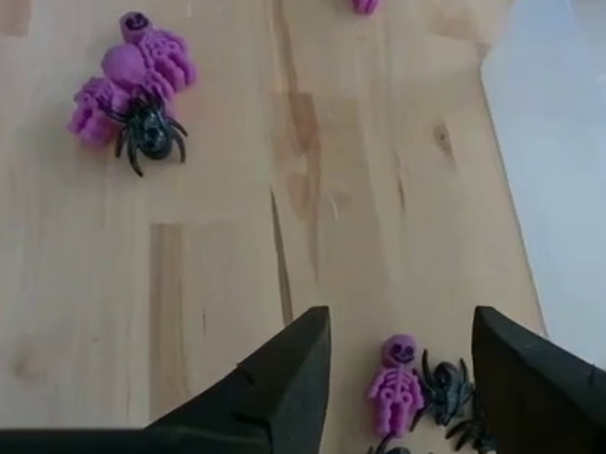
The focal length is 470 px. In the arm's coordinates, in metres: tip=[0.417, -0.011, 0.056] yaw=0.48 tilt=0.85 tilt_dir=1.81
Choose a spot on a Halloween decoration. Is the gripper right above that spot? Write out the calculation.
Halloween decoration: at (396, 384)
Spot straight below the gripper: (347, 387)
Error right in the image ~ 0.015 m
Error up in the image ~ 0.000 m
Image right, in the arm's axes = (cos(yaw), sin(yaw)) = (cos(0.48), sin(0.48)) = (0.887, 0.462)
Image up, in the arm's axes = (-sin(yaw), cos(yaw)) = (-0.462, 0.887)
Move = error right * image right + error up * image up = 0.015 * (0.887, 0.462) + 0.000 * (-0.462, 0.887) = (0.013, 0.007) m
New position = tip + move = (0.417, -0.011) + (0.013, 0.007) = (0.430, -0.004) m
Distance to move = sqrt(0.013**2 + 0.007**2) = 0.015 m
Lined up (within 0.02 m)? 0.015 < 0.02, so yes
